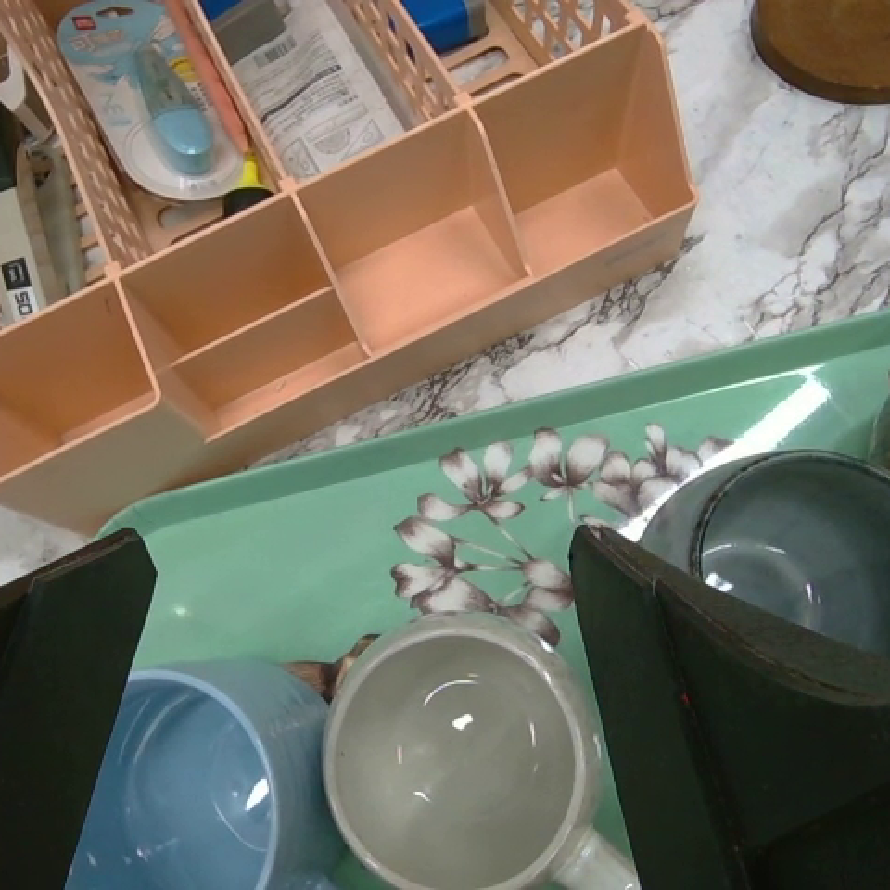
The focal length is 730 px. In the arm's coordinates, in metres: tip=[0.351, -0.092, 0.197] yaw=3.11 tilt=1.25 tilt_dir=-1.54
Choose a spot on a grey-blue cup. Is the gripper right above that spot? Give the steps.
Grey-blue cup: pixel (208, 801)
Where the gripper would land: (418, 616)
Error right in the image ~ -0.101 m
Error up in the image ~ -0.062 m
Image right, in the arm's axes = (cos(yaw), sin(yaw)) = (cos(3.11), sin(3.11)) = (-1.000, 0.032)
Image up, in the arm's axes = (-sin(yaw), cos(yaw)) = (-0.032, -1.000)
Move = error right * image right + error up * image up = -0.101 * (-1.000, 0.032) + (-0.062) * (-0.032, -1.000) = (0.103, 0.059) m
Goal = tip + move = (0.351, -0.092) + (0.103, 0.059) = (0.454, -0.033) m
Length of the move = sqrt(0.103**2 + 0.059**2) = 0.119 m
Lined up (within 0.02 m)? 0.119 >= 0.02, so no
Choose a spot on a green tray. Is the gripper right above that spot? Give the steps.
Green tray: pixel (286, 560)
Where the gripper would land: (418, 616)
Error right in the image ~ -0.071 m
Error up in the image ~ 0.040 m
Image right, in the arm's axes = (cos(yaw), sin(yaw)) = (cos(3.11), sin(3.11)) = (-1.000, 0.032)
Image up, in the arm's axes = (-sin(yaw), cos(yaw)) = (-0.032, -1.000)
Move = error right * image right + error up * image up = -0.071 * (-1.000, 0.032) + 0.040 * (-0.032, -1.000) = (0.070, -0.042) m
Goal = tip + move = (0.351, -0.092) + (0.070, -0.042) = (0.421, -0.134) m
Length of the move = sqrt(0.070**2 + (-0.042)**2) = 0.082 m
Lined up (within 0.02 m)? 0.082 >= 0.02, so no
